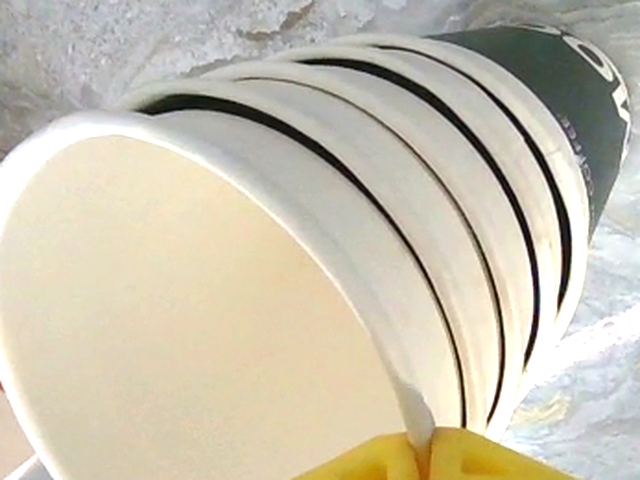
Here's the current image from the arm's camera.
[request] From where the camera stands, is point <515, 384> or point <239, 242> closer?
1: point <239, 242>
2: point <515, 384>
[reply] 2
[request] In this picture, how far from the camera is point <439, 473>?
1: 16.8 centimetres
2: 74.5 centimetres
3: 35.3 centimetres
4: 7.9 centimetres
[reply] 4
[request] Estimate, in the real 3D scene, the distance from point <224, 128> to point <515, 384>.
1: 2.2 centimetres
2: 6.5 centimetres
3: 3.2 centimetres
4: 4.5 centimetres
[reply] 2
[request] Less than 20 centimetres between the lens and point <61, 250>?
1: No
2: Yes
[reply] 2
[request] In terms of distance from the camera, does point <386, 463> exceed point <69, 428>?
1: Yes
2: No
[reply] 2
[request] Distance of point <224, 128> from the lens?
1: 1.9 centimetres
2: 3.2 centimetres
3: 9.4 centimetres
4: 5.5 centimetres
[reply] 3
